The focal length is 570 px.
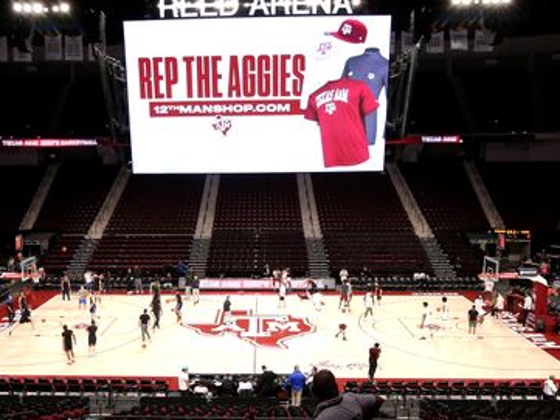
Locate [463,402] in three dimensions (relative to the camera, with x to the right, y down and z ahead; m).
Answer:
(5.62, 5.97, 17.84)

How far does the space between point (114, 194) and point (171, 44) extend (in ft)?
62.7

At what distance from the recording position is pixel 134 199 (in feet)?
141

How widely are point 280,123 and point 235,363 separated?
12274mm

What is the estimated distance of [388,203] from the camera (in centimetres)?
4315

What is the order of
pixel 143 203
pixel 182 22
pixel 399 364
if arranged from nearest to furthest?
pixel 399 364
pixel 182 22
pixel 143 203

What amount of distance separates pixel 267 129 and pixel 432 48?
34.8 feet

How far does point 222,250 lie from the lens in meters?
37.8

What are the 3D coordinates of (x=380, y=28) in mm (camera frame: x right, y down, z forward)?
(4537, -8276, 27265)

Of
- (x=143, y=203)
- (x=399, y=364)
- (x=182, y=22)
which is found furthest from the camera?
(x=143, y=203)

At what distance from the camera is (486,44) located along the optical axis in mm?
31495

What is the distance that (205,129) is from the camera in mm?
28451

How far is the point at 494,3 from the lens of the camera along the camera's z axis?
30.9m

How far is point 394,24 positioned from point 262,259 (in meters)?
16.1

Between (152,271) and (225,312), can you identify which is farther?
(152,271)

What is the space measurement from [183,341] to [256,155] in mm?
10036

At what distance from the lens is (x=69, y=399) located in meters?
16.2

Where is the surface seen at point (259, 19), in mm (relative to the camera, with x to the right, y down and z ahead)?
(-998, -8684, 26787)

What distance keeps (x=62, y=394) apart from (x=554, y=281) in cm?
2867

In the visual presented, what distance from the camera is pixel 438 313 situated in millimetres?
28851

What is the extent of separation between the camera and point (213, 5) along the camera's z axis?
29.6 meters

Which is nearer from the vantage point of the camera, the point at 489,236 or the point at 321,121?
the point at 321,121
